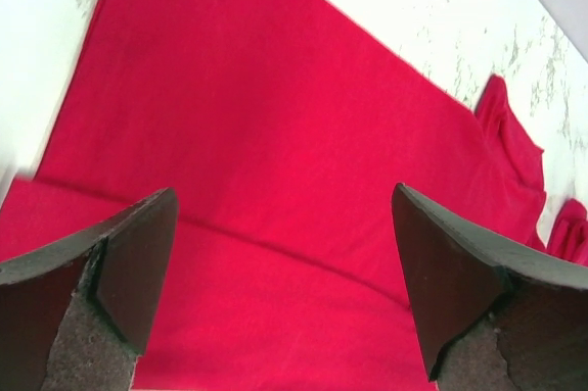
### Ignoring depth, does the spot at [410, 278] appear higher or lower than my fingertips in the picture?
The spot at [410, 278] is lower in the picture.

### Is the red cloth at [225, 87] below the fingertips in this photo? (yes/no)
No.

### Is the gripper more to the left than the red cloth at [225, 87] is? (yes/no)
No

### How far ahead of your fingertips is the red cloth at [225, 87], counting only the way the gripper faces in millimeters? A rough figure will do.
Close to 134 mm.

